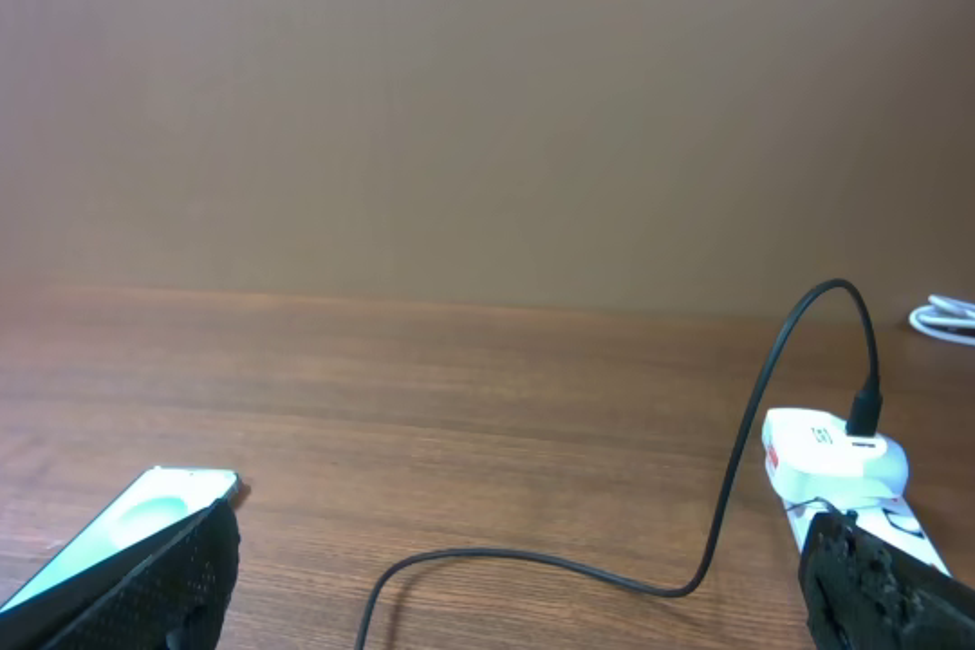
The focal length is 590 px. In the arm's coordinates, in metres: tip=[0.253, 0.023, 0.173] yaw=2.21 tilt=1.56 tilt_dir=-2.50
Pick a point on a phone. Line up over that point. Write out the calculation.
Phone: pixel (168, 493)
Going straight down, the gripper lands: below the picture
Gap right in the picture: about -0.224 m
Gap up in the picture: about 0.212 m
Picture right, in the arm's axes = (cos(yaw), sin(yaw)) = (cos(2.21), sin(2.21)) = (-0.597, 0.803)
Picture up, in the arm's axes = (-sin(yaw), cos(yaw)) = (-0.803, -0.597)
Move = gap right * picture right + gap up * picture up = -0.224 * (-0.597, 0.803) + 0.212 * (-0.803, -0.597) = (-0.037, -0.306) m
Goal = tip + move = (0.253, 0.023) + (-0.037, -0.306) = (0.216, -0.283) m
Distance to move = sqrt((-0.037)^2 + (-0.306)^2) = 0.308 m
Lined up already (within 0.02 m)? 0.308 >= 0.02, so no
